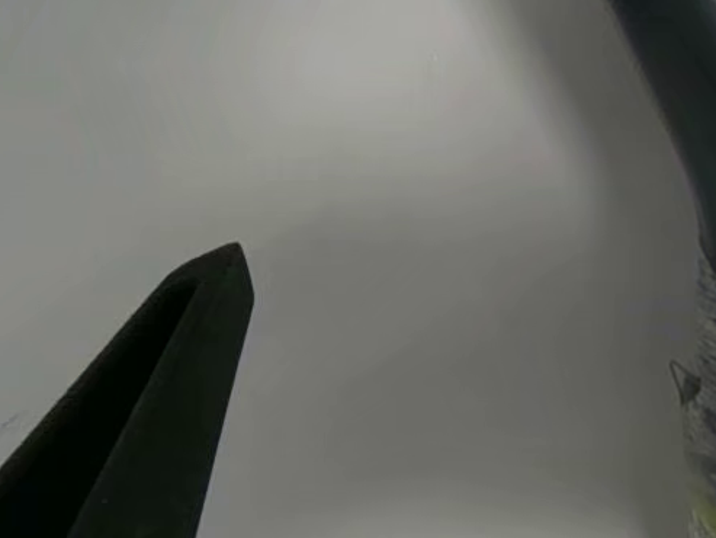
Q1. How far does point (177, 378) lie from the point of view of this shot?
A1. 3.9 inches

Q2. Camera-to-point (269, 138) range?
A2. 5.7 inches

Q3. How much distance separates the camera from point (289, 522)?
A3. 6.4 inches

